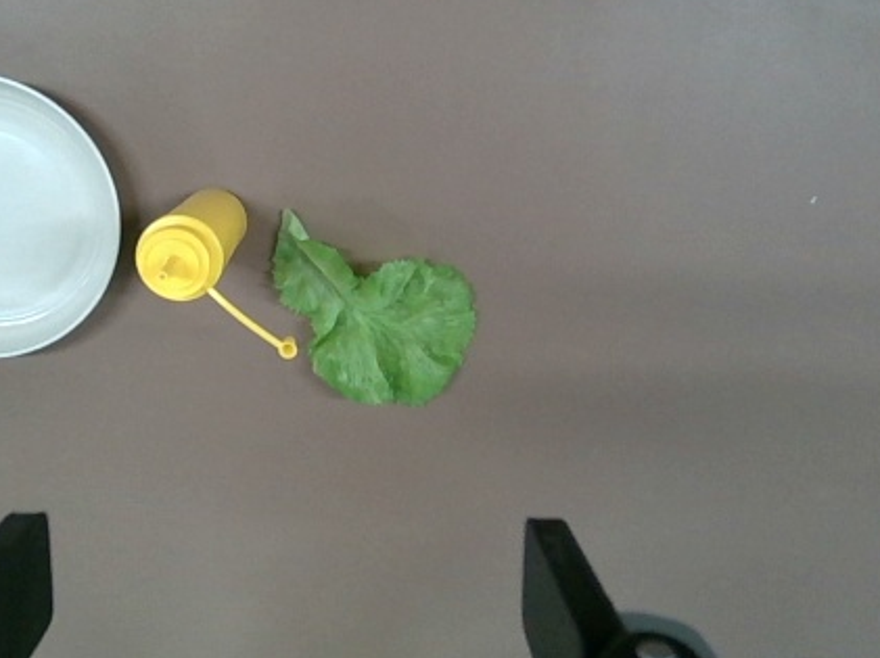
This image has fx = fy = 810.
- Taking error as where the robot ended minus where it should be, in image x increasing rightward: if it should be at the green lettuce leaf but ended at the yellow squeeze bottle at (187, 249), is the error negative or positive?
- negative
- To stop the green lettuce leaf from being pushed sideways into the yellow squeeze bottle at (187, 249), which side of the green lettuce leaf should a stopper go on, left or right, as the camera sees it?
- left
